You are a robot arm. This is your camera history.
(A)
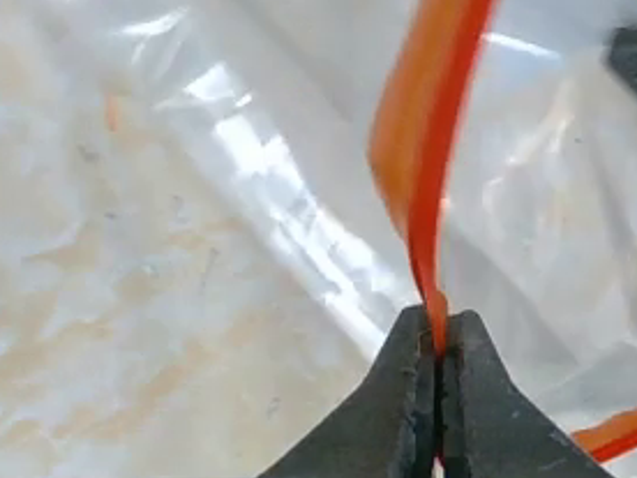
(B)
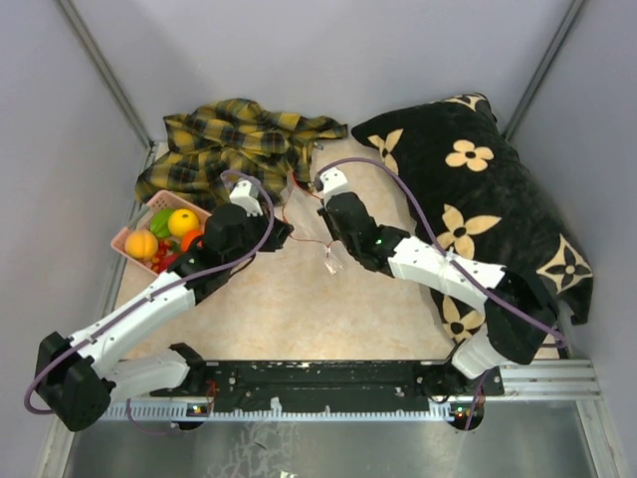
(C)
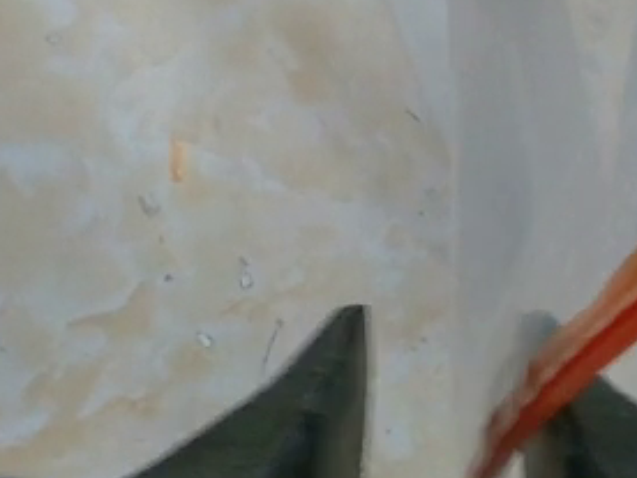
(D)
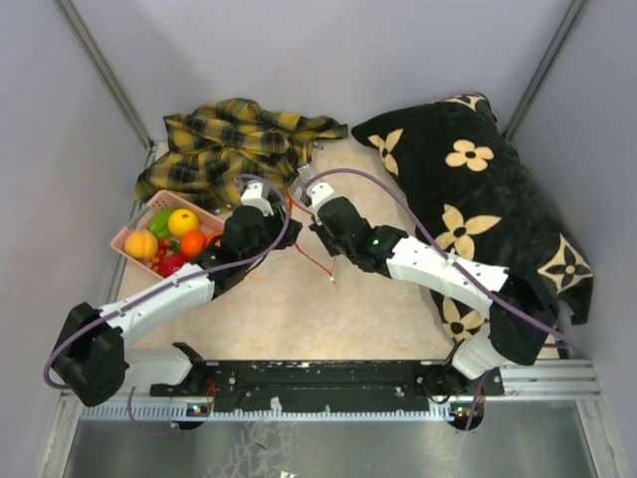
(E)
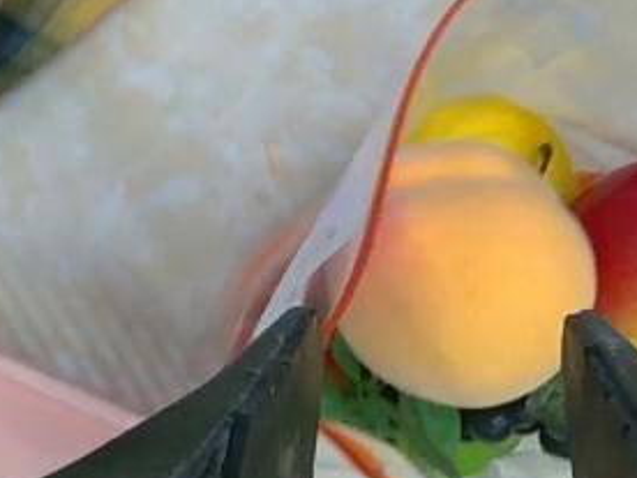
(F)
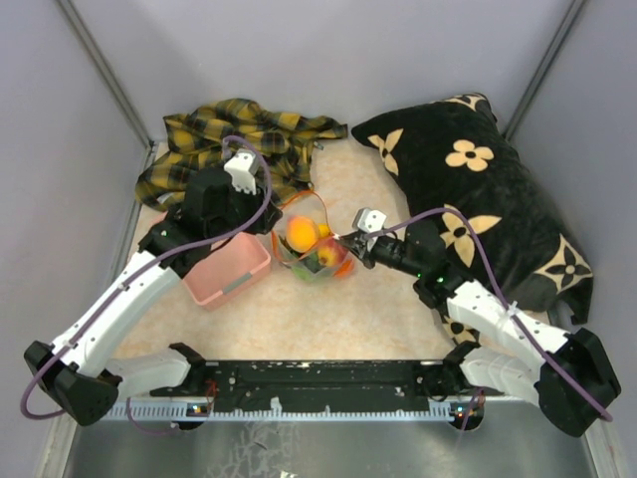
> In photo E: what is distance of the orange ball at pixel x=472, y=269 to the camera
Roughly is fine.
0.24 metres
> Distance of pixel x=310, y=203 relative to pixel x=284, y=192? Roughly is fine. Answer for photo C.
0.01 metres
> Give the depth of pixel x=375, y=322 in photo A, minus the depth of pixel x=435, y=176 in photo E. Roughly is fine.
0.12 metres
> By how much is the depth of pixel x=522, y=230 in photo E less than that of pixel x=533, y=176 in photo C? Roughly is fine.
0.11 metres
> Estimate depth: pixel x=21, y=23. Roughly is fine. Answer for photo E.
0.43 metres
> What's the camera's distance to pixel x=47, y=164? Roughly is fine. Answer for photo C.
0.29 metres
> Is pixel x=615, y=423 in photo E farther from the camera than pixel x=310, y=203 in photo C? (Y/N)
N
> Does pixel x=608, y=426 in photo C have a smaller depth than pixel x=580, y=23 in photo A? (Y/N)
Y
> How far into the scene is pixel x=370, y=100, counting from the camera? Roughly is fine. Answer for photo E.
0.44 metres
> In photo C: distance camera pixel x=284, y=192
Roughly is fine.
0.32 metres
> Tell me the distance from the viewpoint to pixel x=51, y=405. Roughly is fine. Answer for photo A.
0.32 metres
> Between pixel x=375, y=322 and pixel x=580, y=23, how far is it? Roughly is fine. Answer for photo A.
0.20 metres
